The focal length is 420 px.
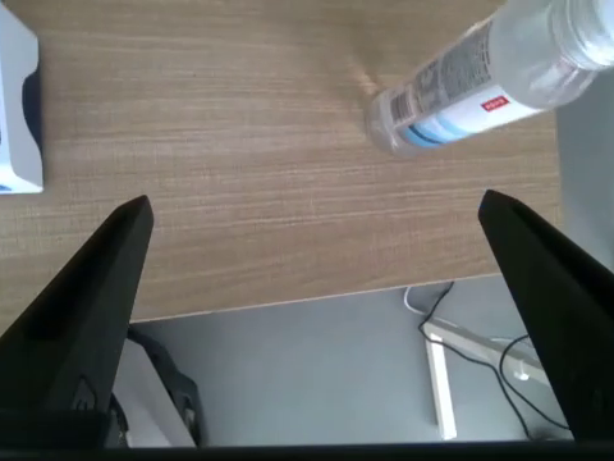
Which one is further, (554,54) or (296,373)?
(296,373)

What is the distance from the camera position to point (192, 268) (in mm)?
304

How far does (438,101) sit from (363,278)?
151mm

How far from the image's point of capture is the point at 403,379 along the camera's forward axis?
45.01 inches

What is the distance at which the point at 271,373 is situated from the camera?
3.428 ft

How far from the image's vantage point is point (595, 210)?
4.510 feet

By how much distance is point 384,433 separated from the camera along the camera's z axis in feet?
3.692

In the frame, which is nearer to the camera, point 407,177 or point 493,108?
point 493,108

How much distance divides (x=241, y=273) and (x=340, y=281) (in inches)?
3.17

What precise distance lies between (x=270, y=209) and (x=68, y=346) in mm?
253

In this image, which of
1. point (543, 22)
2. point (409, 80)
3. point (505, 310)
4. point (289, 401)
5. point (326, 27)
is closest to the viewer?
point (543, 22)

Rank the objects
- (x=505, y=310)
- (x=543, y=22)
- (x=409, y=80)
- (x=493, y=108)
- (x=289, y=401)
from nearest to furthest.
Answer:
(x=543, y=22) < (x=493, y=108) < (x=409, y=80) < (x=289, y=401) < (x=505, y=310)

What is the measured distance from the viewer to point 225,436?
39.73 inches

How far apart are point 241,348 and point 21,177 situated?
0.855 metres

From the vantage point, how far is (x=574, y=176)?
1.359 meters

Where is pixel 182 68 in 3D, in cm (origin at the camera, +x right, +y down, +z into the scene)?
(-9.2, -12.0, 30.3)

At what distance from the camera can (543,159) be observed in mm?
393

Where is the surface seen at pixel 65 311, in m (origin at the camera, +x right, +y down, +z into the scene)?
(-0.047, 0.016, 0.078)

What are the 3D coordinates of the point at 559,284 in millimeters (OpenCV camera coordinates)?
(54, 12, 92)

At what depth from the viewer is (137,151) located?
293 millimetres

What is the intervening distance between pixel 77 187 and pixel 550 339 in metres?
0.289

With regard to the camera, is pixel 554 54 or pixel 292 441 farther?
pixel 292 441

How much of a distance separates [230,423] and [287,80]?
3.031 ft
